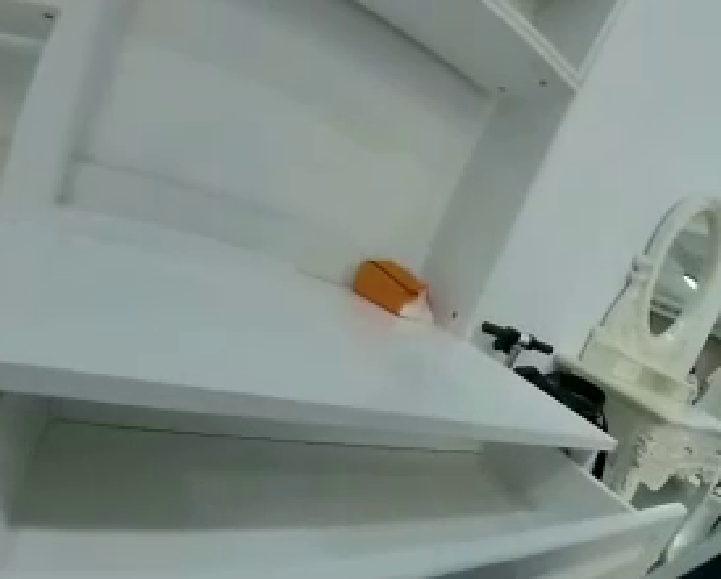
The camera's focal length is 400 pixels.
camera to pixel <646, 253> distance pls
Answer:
1.147 m.
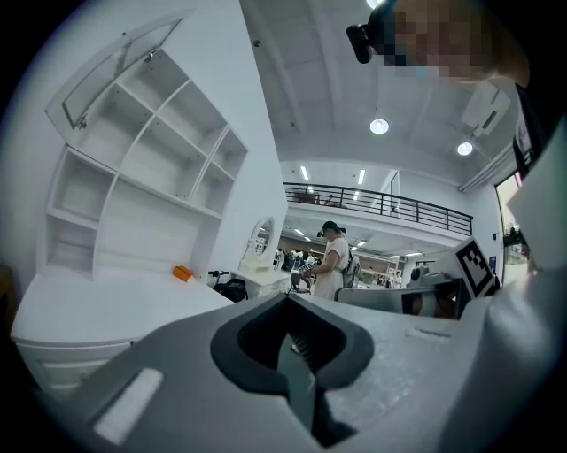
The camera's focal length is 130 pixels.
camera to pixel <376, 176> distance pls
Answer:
5.001 m.
